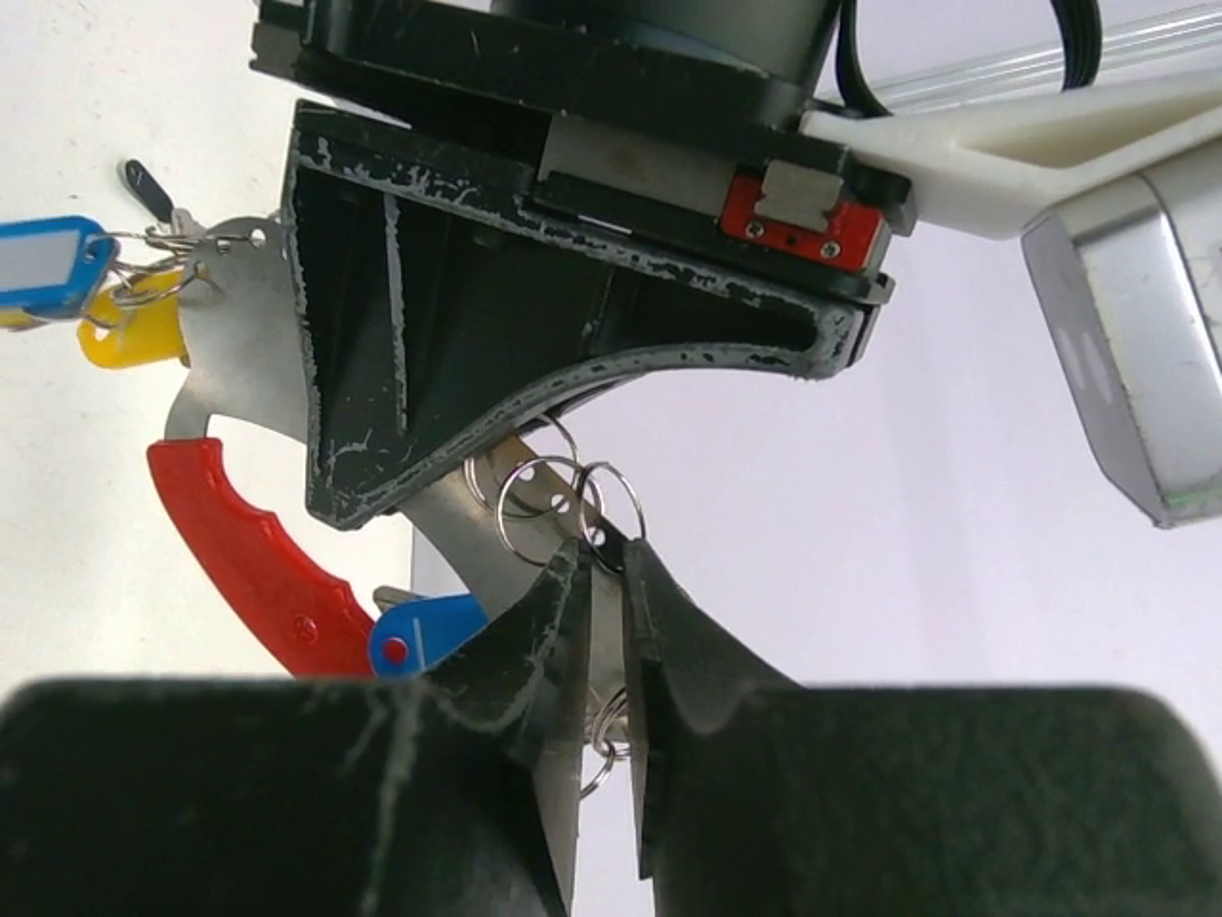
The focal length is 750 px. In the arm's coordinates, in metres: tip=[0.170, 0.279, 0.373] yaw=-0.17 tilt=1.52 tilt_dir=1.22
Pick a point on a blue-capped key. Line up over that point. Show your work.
Blue-capped key: pixel (417, 631)
Going straight down, the gripper lands: left of the image
Error right in the image ≈ 0.015 m
Error up in the image ≈ -0.007 m
Image right, in the arm's axes = (cos(yaw), sin(yaw)) = (cos(-0.17), sin(-0.17)) = (0.986, -0.169)
Image up, in the arm's axes = (-sin(yaw), cos(yaw)) = (0.169, 0.986)
Move = error right * image right + error up * image up = 0.015 * (0.986, -0.169) + (-0.007) * (0.169, 0.986) = (0.014, -0.009) m
New position = tip + move = (0.170, 0.279) + (0.014, -0.009) = (0.184, 0.270) m
Length of the move = sqrt(0.014^2 + (-0.009)^2) = 0.017 m
Already lined up (within 0.02 m)? 0.017 < 0.02, so yes
